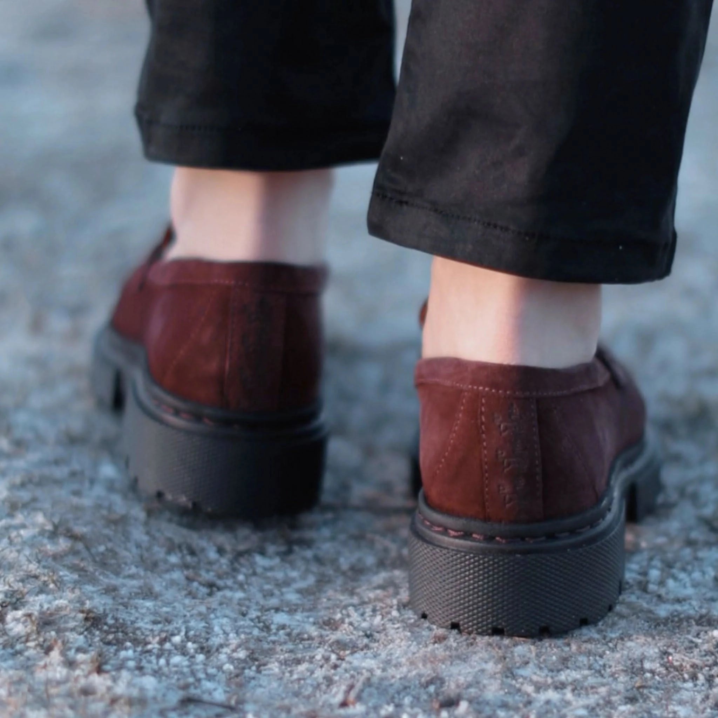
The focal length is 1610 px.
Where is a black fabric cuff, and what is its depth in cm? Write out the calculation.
Location: (517, 245)
Endpoints: (368, 219), (670, 271)
Size in the image = sqrt((670 - 368)^2 + (271 - 219)^2) = 306 px
Physical size ≈ 11.5 cm
Depth = focal length * physical size / size in the image = 1610 * 11.5 / 306 = 60.5 cm
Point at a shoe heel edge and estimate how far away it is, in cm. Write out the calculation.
Location: (222, 467)
Endpoints: (123, 446), (321, 485)
Size in the image = sqrt((321 - 123)^2 + (485 - 446)^2) = 202 px
Physical size ≈ 9.4 cm
Depth = focal length * physical size / size in the image = 1610 * 9.4 / 202 = 74.9 cm
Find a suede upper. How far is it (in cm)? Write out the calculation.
Location: (523, 436)
Endpoints: (422, 449), (644, 421)
Size in the image = sqrt((644 - 422)^2 + (449 - 421)^2) = 224 px
Physical size ≈ 9.1 cm
Depth = focal length * physical size / size in the image = 1610 * 9.1 / 224 = 65.4 cm
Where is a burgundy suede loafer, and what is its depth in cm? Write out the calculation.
Location: (526, 494)
Endpoints: (489, 634), (560, 371)
Size in the image = sqrt((560 - 489)^2 + (634 - 371)^2) = 272 px
Physical size ≈ 11.1 cm
Depth = focal length * physical size / size in the image = 1610 * 11.1 / 272 = 65.7 cm
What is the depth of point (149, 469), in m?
0.753
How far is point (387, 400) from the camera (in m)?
0.947
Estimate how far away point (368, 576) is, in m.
0.725
